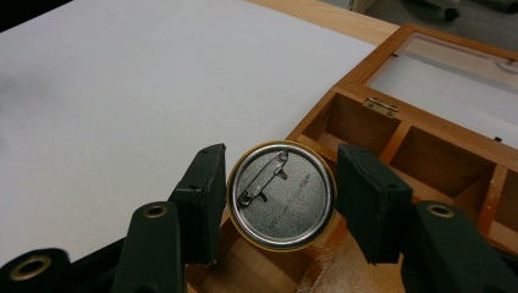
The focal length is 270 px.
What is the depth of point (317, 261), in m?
0.15
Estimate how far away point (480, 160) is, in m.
0.18
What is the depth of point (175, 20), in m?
0.41
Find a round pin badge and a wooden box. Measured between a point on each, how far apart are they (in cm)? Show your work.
Round pin badge: pixel (281, 192), depth ≈ 8.7 cm
Wooden box: pixel (456, 162), depth ≈ 19.6 cm
Difference across the image ≈ 14.0 cm
Depth difference = 19.6 − 8.7 = 10.9 cm
Total distance = √(difference across the image² + depth difference²) = √(14.0² + 10.9²) = 17.7 cm
